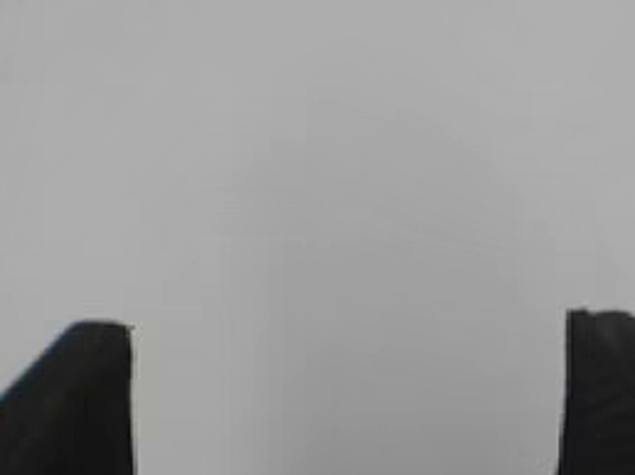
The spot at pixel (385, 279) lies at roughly 414 mm from the camera.
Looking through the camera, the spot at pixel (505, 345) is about 400 mm away.
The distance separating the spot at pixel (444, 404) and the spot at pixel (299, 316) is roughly 57 mm.
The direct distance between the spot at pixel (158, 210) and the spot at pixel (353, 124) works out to 80 mm.
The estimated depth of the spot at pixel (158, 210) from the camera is 429 mm.
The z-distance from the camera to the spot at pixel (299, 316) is 406 mm.
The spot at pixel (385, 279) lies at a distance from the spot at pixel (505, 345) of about 47 mm.
